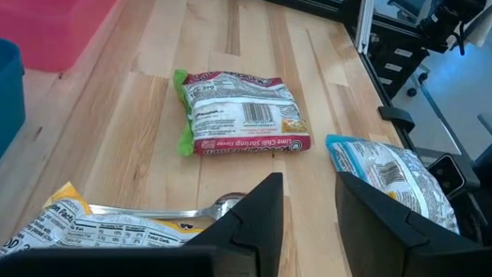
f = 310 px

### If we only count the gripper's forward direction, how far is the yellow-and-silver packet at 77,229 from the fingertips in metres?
0.059 meters ahead.

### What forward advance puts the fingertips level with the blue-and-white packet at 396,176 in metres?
Approximately 0.182 meters.

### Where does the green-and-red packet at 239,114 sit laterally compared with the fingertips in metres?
Best guess: 0.057 meters to the left.

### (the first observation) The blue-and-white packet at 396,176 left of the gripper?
No.

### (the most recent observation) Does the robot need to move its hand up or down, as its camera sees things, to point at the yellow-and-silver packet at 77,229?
I'd say down.

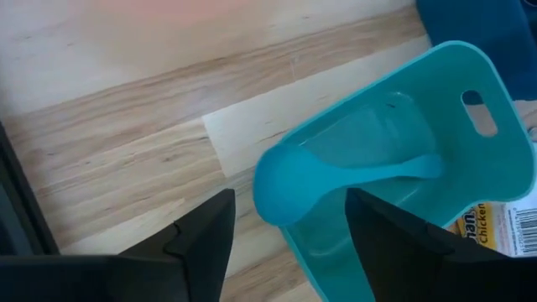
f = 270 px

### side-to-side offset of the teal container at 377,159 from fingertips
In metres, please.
Estimate: 0.070 meters to the right.

